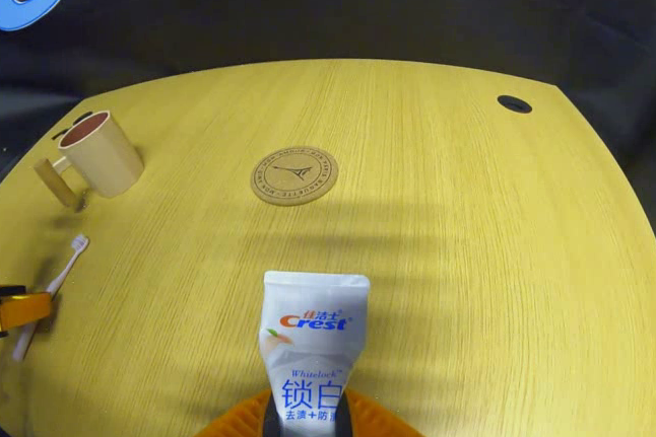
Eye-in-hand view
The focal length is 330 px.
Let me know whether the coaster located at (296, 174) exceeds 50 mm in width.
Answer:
yes
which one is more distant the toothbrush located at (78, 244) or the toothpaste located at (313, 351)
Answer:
toothbrush
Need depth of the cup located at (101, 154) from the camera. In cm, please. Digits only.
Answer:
32.9
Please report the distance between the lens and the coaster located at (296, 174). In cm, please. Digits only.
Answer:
34.0
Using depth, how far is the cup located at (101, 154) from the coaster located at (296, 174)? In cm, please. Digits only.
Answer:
24.3
